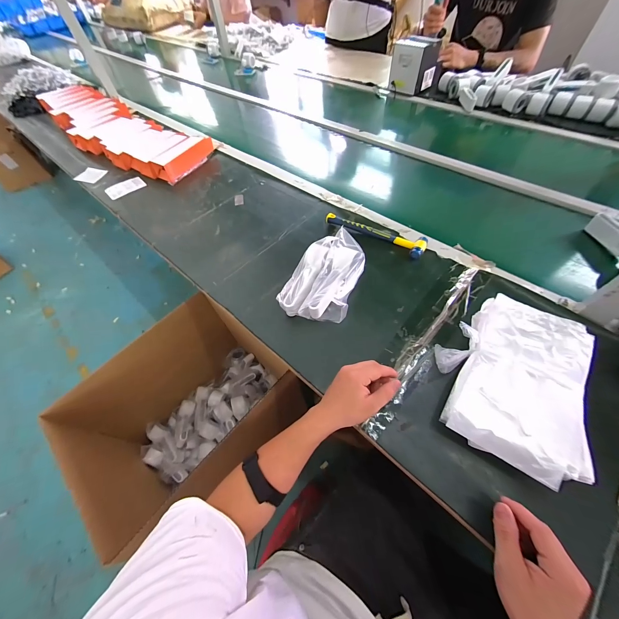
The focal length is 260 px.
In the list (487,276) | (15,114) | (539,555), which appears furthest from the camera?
(15,114)

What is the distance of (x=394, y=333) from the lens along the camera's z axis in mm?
494

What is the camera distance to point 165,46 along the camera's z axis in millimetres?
1942

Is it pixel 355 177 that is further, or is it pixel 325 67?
pixel 355 177

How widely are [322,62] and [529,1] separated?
893 mm

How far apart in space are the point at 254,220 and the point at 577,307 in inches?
28.25

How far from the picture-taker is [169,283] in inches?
63.29

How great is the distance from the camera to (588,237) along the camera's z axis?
60.5cm

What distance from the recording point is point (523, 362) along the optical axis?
1.267 ft

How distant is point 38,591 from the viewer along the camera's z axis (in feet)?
2.935

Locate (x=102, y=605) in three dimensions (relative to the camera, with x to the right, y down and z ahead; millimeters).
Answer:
(-163, 233, 208)

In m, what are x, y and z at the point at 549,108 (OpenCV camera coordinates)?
(0.795, -0.665, 0.874)

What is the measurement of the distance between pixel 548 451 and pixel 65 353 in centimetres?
187.9

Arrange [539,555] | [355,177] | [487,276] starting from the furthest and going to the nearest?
[355,177] > [487,276] > [539,555]

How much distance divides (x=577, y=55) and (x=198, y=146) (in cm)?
227.8

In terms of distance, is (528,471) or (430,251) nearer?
(528,471)

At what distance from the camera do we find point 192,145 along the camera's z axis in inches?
33.30

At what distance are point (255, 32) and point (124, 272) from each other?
1596mm

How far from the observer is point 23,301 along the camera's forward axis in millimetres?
1600

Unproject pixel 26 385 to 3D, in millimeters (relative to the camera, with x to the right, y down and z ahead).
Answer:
(-1372, 369, 1279)

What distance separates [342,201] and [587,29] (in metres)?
2.086

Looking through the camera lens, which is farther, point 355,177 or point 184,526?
point 355,177

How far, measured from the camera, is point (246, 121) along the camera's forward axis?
1790 mm
